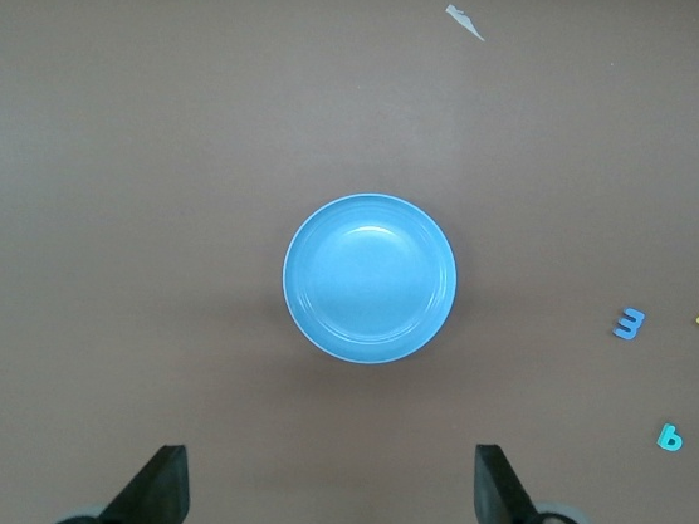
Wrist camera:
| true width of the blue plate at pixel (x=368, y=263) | 19.7 cm. |
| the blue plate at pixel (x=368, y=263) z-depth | 57.4 cm. |
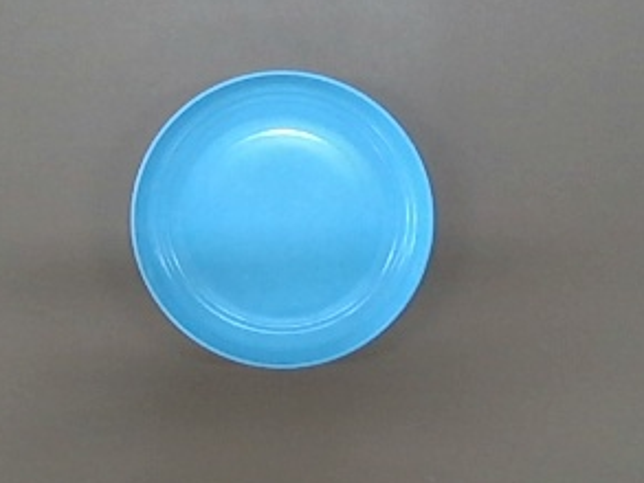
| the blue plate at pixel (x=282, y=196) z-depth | 57.5 cm. |
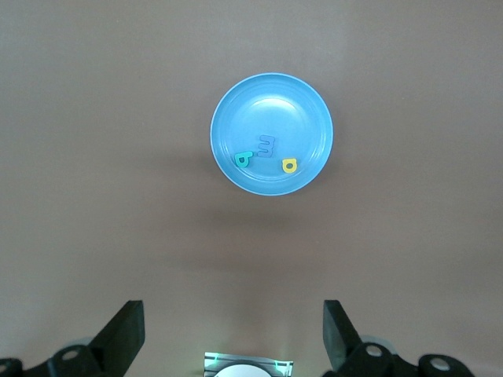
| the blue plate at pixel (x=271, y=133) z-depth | 50.8 cm. |
